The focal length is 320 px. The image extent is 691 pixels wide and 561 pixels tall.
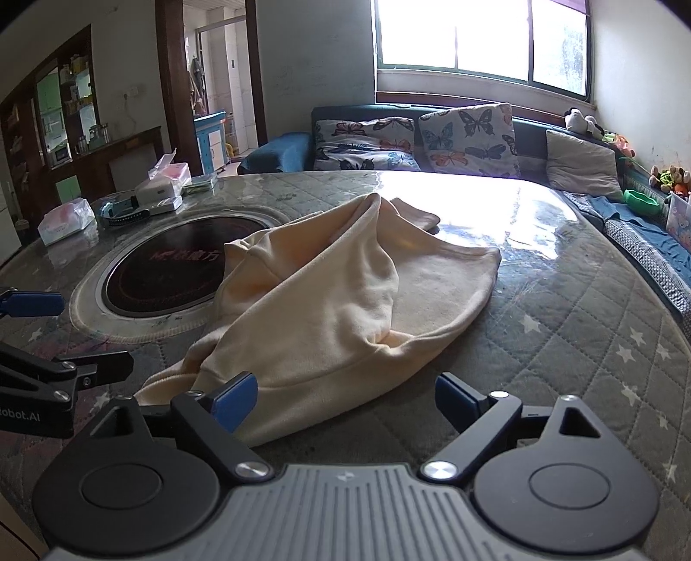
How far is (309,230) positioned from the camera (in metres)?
0.256

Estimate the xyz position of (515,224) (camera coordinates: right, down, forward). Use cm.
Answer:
(24.1, -10.6, 40.1)

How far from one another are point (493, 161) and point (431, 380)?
192.3 cm

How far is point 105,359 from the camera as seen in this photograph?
13.6 cm

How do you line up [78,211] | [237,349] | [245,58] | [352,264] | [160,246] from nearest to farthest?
[237,349], [352,264], [160,246], [78,211], [245,58]

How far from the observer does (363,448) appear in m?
0.172

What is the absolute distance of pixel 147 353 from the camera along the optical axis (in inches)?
9.30

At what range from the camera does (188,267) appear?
0.353 metres

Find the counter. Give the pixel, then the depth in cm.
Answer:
[583,311], 25.3 cm

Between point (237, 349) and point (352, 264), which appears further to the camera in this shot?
point (352, 264)

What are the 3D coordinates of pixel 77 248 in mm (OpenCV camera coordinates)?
(-503, -96, 440)

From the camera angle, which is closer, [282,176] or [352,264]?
[352,264]

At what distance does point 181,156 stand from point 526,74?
3.097 m

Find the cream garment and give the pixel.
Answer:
(346,302)

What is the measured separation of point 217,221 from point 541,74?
3.143 meters

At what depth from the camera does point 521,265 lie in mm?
318

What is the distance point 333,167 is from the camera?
1667mm

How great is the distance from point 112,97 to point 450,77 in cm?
292.1

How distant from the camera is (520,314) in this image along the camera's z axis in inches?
10.07
